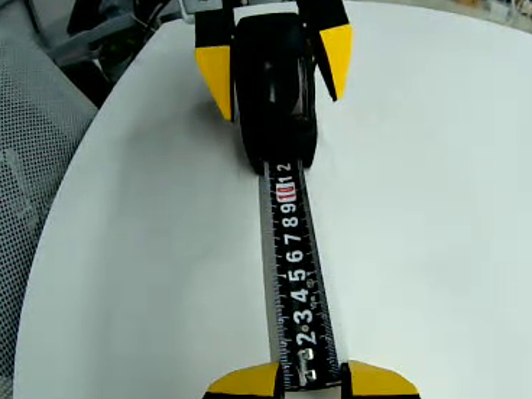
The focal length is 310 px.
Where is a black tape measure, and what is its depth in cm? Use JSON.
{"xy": [307, 354], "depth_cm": 11.8}
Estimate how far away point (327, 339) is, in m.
0.12
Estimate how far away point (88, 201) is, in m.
0.18
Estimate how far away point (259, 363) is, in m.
0.13
